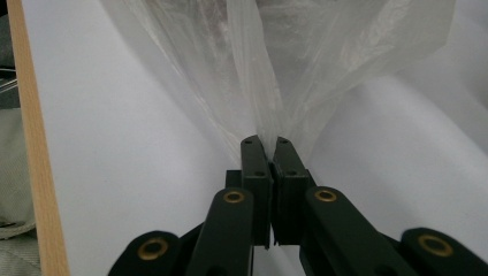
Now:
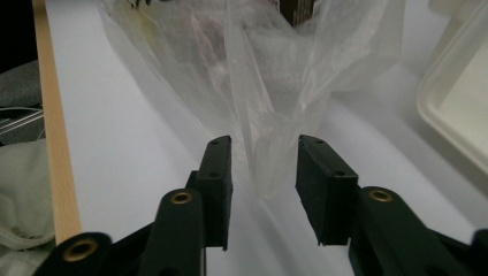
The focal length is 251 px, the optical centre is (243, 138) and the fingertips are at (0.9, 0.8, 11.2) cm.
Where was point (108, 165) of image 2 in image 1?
[92, 146]
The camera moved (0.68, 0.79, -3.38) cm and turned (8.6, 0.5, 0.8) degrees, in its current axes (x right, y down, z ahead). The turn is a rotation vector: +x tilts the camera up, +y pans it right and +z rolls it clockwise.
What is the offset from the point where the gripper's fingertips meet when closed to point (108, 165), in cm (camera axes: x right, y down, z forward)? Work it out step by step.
Match in image 1: (92, 146)
Lens distortion: small
Corrected for the turn = (92, 146) rotated by (-8.6, -0.5, -0.8) degrees = (87, 187)
Shift in y = 187 - 165 = 22 px
Pixels from centre = 187 - 138 = 49 px
Depth = (focal length × move down - pixels from centre × move ahead) / shift = (251 × 0.79 - 49 × (-3.38)) / 22 = (198.29 - (-165.62)) / 22 = 363.91 / 22 = 16.5 cm
Right of the camera = (x - centre x) × depth / focal length = (108 - 243) × 16.5 / 251 = -8.9 cm
Down from the camera = (y - centre y) × depth / focal length = (165 - 138) × 16.5 / 251 = 1.8 cm
Offset = (right, down, depth) - fingertips = (-8.9, 1.8, 16.5) - (0.9, 0.8, 11.2) = (-9.8, 1.0, 5.3) cm
Between the fingers? no
